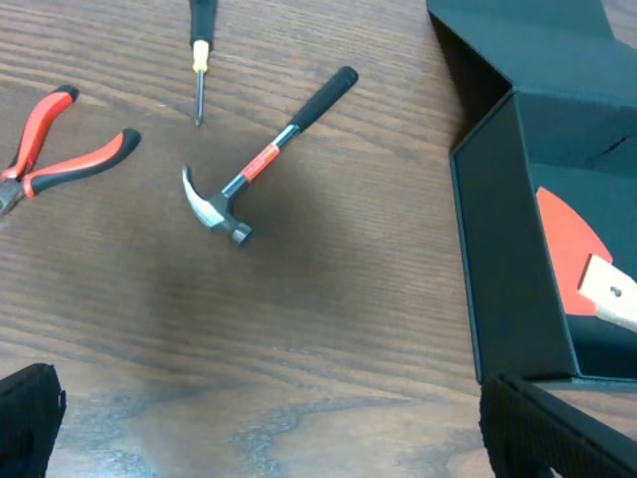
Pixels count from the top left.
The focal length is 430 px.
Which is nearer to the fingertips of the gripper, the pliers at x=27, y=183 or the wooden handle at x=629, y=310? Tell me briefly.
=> The nearer one: the pliers.
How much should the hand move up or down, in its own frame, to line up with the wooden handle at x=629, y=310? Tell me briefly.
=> Move the gripper 10.5 cm down.
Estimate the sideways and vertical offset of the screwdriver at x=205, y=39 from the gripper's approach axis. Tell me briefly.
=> Move 5.5 cm to the left and 6.5 cm up.
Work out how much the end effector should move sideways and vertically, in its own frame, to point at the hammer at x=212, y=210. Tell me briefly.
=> Move 4.0 cm to the left and 3.7 cm down.
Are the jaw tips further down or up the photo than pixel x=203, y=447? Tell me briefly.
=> The jaw tips are further up in the photo.
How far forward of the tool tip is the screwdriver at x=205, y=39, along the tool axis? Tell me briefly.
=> Still 30.7 cm.
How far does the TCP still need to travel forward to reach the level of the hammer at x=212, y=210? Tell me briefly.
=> About 19.6 cm along the axis.
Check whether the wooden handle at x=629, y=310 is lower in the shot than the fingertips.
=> No.
